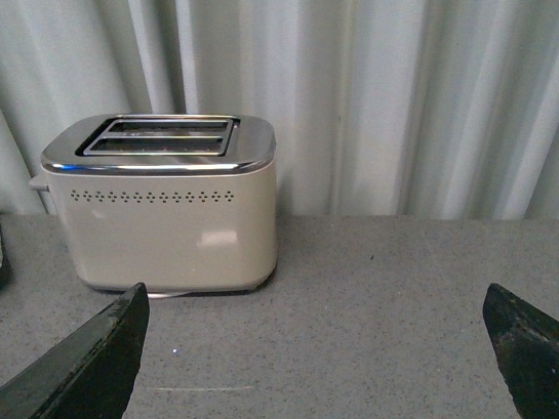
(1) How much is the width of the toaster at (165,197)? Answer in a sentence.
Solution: The toaster at (165,197) is roughly 9.3 in across.
